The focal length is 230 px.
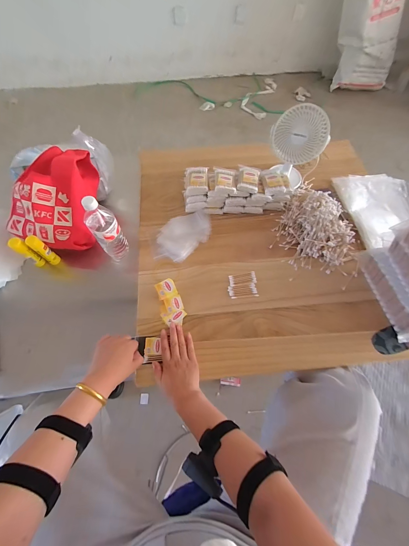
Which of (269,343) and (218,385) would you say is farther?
(218,385)

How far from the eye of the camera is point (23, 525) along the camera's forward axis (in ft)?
0.880

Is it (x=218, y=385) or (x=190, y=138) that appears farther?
(x=190, y=138)

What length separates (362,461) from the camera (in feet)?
1.316

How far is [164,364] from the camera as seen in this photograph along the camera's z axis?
517 millimetres

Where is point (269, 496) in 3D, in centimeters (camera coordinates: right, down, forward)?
(8.3, 28.2, 29.3)

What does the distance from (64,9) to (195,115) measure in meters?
1.000

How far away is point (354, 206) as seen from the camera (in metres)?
0.715

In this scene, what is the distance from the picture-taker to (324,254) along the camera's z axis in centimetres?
60.5

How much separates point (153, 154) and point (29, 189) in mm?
408

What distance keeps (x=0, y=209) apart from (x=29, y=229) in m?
0.233

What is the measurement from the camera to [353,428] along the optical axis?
1.357ft

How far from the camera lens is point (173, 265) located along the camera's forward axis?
0.630 meters

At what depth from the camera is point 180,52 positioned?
5.487 feet

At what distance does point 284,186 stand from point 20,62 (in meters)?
2.175

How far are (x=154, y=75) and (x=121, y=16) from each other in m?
0.342

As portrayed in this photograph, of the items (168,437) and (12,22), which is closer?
(168,437)

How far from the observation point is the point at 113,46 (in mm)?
1611

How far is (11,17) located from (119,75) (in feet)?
2.137

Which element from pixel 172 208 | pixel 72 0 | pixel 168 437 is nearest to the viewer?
pixel 172 208

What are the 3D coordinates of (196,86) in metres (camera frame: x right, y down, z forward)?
(-0.061, -1.487, 1.853)

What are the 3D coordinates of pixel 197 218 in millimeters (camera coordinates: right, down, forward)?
(-21, -163, 692)

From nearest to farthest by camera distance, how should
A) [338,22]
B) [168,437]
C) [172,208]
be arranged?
1. [172,208]
2. [168,437]
3. [338,22]
